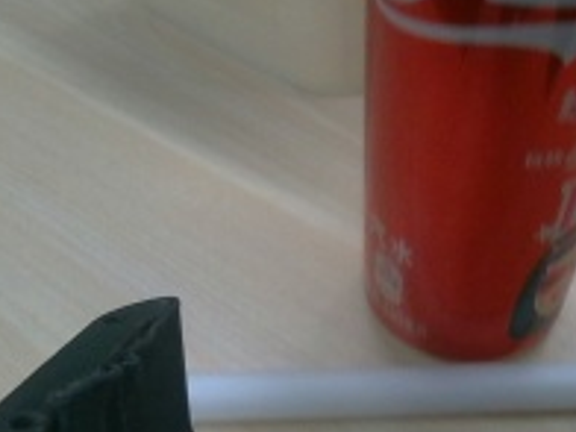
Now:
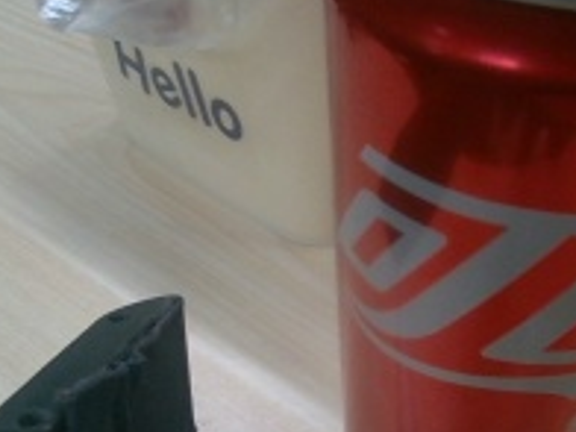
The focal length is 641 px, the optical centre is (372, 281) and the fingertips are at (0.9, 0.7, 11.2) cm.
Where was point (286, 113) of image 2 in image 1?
out of view
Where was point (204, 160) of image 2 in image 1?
[223, 13]
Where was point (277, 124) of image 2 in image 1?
out of view
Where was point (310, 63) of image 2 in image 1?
out of view
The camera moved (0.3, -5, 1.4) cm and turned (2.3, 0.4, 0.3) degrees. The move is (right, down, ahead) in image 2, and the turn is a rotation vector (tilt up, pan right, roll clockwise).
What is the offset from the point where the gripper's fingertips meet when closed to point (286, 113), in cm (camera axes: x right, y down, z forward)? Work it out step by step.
In image 1: out of view, so can't triangulate
Estimated depth ≈ 19.7 cm
Right of the camera = (x - centre x) * depth / focal length = (286 - 372) * 19.7 / 641 = -2.6 cm
Down from the camera = (y - centre y) * depth / focal length = (113 - 281) * 19.7 / 641 = -5.2 cm
Offset = (right, down, depth) - fingertips = (-2.6, -5.2, 19.7) - (0.9, 0.7, 11.2) = (-3.5, -5.9, 8.5) cm
Between the fingers? no
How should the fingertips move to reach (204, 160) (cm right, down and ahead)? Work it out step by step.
In image 1: (223, 13)
Lens distortion: small
Without the rotation = (223, 13) rotated by (-2.3, -0.4, -0.3) degrees = (219, 43)
Shift in y = 43 - 160 = -117 px
Pixels from centre = 43 - 281 = -238 px
Depth = (focal length * move down - pixels from centre * move ahead) / shift = (641 * (-5) - (-238) * 1.4) / (-117) = (-3205 - (-333.2)) / (-117) = -2871.8 / (-117) = 24.5 cm
Right of the camera = (x - centre x) * depth / focal length = (204 - 372) * 24.5 / 641 = -6.4 cm
Down from the camera = (y - centre y) * depth / focal length = (160 - 281) * 24.5 / 641 = -4.6 cm
Offset = (right, down, depth) - fingertips = (-6.4, -4.6, 24.5) - (0.9, 0.7, 11.2) = (-7.3, -5.3, 13.3) cm
Between the fingers? no
